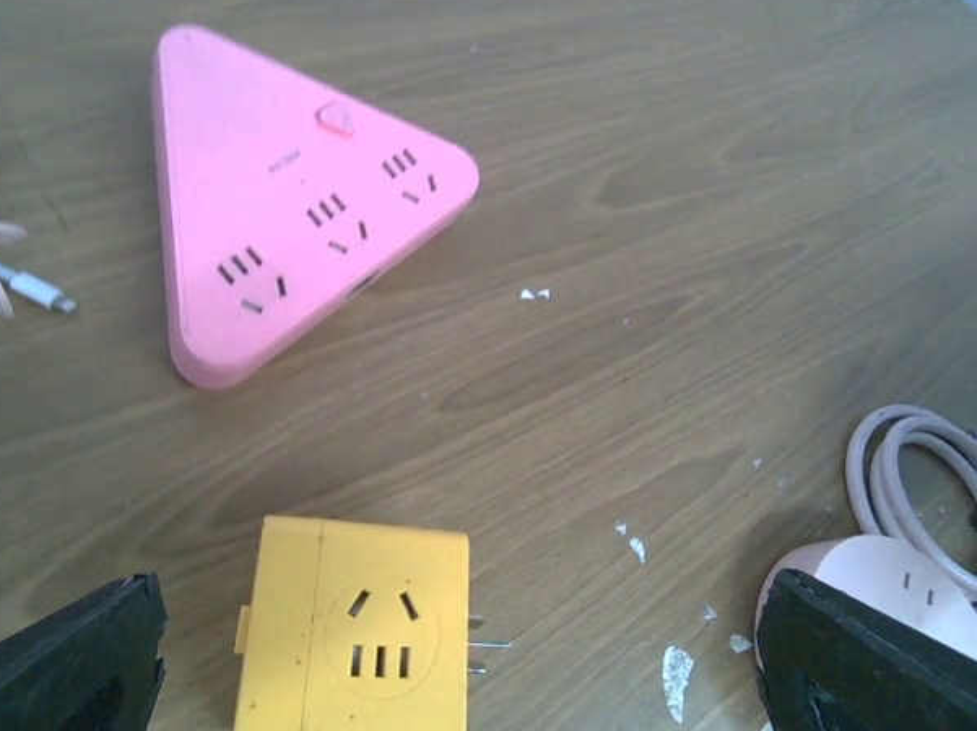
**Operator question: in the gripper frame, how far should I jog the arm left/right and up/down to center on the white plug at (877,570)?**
Shift 7.0in right and 4.4in down.

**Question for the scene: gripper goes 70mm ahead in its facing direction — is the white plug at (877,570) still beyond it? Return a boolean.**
True

